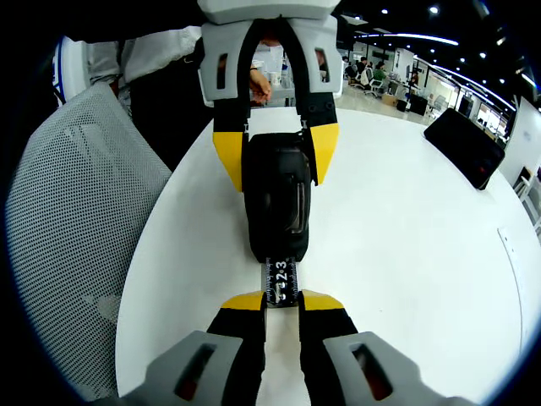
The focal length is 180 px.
[INFO] distance from camera to point (373, 282): 5.0 inches
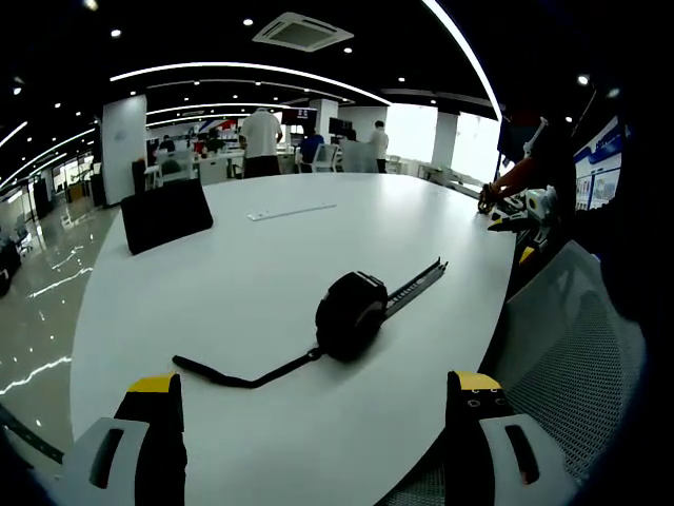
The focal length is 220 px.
[INFO] distance from camera to point (483, 315): 12.2 inches
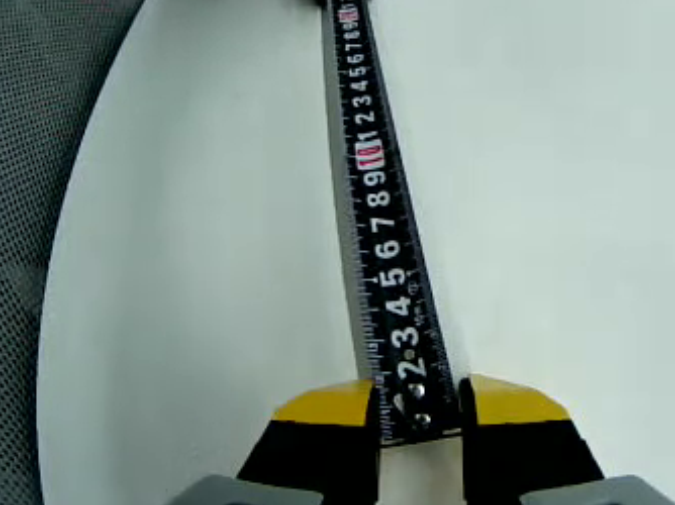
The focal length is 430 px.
[INFO] distance from camera to point (223, 192): 7.0 inches
